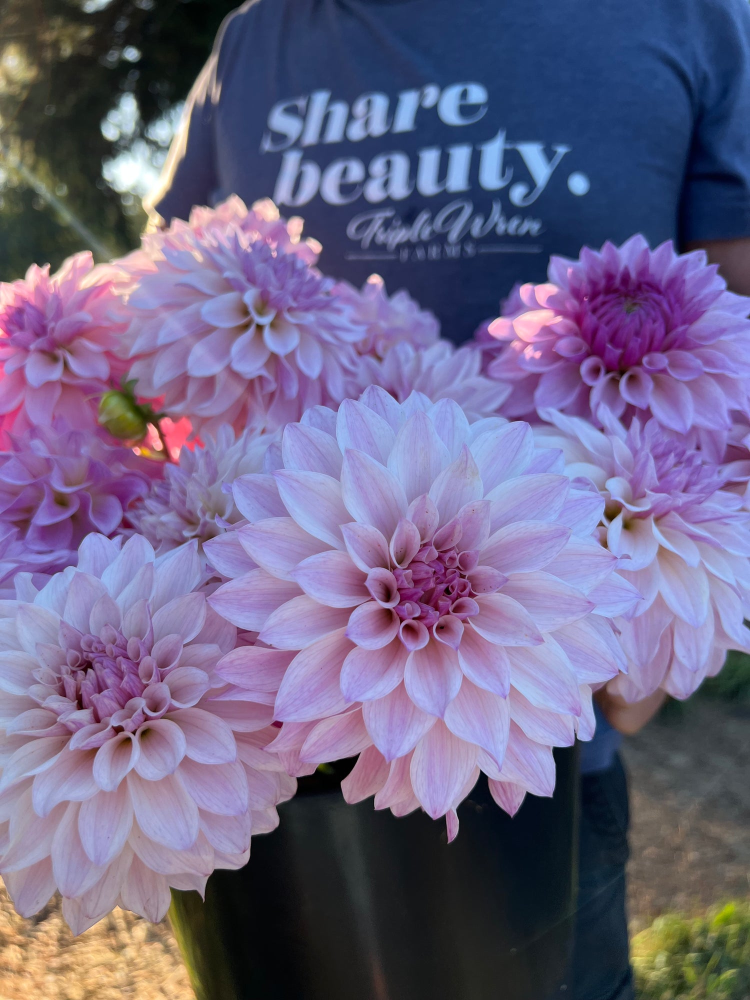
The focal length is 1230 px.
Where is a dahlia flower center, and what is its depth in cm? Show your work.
Position in the image: (432, 586)
Opposite edges: (394, 622), (475, 549)
Size in the image = √((475 - 394)² + (622 - 549)²) = 109 px
Actual size ≈ 3.6 cm
Depth = focal length × actual size / size in the image = 1230 × 3.6 / 109 = 40.6 cm
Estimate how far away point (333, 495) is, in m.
0.407
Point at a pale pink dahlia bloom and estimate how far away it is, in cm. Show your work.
Position in the image: (422, 603)
Opposite edges: (329, 411), (518, 804)
Size in the image = √((518 - 329)² + (804 - 411)²) = 436 px
Actual size ≈ 14.3 cm
Depth = focal length × actual size / size in the image = 1230 × 14.3 / 436 = 40.3 cm
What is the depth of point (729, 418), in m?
0.524
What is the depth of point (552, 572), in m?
0.408
